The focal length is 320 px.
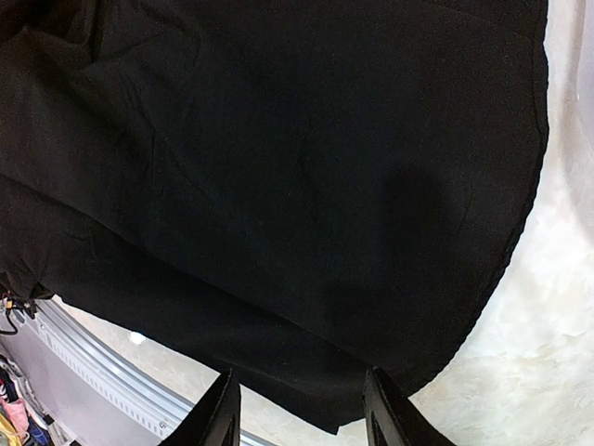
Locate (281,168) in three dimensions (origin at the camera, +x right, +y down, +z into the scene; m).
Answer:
(-0.011, -0.036, 0.213)

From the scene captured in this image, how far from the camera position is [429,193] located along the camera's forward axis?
0.628 ft

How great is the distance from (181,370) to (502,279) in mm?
326

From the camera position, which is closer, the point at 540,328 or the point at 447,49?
the point at 447,49

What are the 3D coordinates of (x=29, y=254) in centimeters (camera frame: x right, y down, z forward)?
(-27.5, 3.3, 24.1)

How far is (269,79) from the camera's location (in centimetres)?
19.9

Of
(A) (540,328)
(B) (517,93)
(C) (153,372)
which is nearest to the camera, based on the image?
(B) (517,93)

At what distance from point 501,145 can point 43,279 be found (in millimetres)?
411

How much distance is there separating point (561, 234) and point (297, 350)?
0.737ft

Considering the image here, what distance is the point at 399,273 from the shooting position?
20.8 centimetres

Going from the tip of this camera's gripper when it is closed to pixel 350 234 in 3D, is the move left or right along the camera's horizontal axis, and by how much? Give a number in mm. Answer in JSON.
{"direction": "right", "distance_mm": 34}

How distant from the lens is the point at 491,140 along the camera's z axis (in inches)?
6.71

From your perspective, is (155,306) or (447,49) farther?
(155,306)

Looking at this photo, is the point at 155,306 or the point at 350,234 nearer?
the point at 350,234

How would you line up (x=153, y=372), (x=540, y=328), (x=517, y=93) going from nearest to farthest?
(x=517, y=93) → (x=540, y=328) → (x=153, y=372)

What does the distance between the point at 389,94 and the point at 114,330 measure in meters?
0.386

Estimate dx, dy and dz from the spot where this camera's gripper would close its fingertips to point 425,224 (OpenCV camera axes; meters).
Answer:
(0.082, -0.051, 0.103)

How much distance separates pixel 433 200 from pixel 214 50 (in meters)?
0.184

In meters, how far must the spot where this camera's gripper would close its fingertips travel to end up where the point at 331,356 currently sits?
0.153

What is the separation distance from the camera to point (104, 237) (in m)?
0.255

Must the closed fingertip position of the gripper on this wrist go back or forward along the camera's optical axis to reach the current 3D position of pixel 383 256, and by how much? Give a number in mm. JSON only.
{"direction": "forward", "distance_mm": 116}

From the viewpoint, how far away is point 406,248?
0.668 feet

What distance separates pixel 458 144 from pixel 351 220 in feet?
0.284

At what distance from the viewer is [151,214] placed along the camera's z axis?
25.3cm

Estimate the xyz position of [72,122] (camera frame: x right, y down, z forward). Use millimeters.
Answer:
(-206, -91, 229)

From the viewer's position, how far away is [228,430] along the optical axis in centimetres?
8.0

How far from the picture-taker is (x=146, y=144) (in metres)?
0.243
